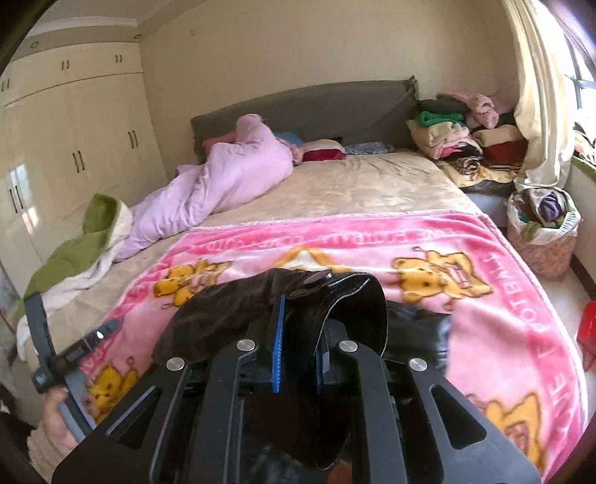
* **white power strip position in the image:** white power strip not found
